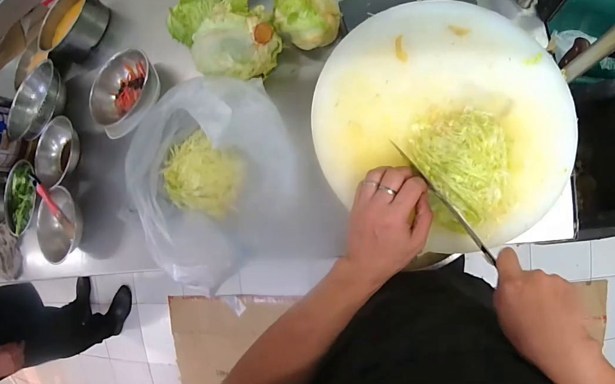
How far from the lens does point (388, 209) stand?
0.390 meters

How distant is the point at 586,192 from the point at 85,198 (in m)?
1.158

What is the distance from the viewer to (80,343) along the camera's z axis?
4.432 feet

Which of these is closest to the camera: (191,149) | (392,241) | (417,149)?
(392,241)

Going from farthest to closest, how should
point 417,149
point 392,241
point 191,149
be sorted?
point 191,149, point 417,149, point 392,241

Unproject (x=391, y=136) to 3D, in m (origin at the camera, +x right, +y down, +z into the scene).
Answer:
(0.105, -0.073, 0.454)

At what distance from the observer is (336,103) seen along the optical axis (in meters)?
0.474

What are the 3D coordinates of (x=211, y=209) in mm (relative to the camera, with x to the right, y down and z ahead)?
(-163, 25, 598)

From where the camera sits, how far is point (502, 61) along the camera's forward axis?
427mm

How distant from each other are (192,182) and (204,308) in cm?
104.2

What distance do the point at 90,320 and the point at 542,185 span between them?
1.802 m

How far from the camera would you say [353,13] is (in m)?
0.547

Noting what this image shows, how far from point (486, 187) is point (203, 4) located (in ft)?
1.814

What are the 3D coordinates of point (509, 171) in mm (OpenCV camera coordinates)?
(253, -34, 412)

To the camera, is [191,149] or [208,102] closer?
[208,102]

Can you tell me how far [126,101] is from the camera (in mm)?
636

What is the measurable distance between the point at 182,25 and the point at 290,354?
0.549 metres

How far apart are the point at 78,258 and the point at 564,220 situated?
0.931 metres

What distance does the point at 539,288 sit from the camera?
277mm

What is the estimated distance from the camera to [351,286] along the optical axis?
0.397 m

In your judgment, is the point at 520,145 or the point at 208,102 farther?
the point at 208,102

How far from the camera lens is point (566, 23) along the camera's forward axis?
1.945ft

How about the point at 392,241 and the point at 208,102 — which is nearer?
the point at 392,241
